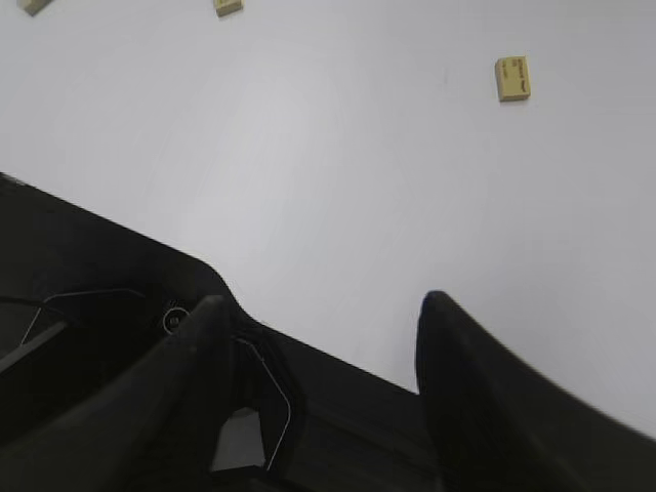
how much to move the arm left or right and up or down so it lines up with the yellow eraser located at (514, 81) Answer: 149 millimeters to the right, 15 millimeters up
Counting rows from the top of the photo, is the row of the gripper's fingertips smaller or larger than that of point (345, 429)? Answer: smaller
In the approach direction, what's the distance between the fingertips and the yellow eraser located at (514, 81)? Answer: 293 millimeters
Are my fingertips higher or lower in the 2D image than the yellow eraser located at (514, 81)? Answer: lower
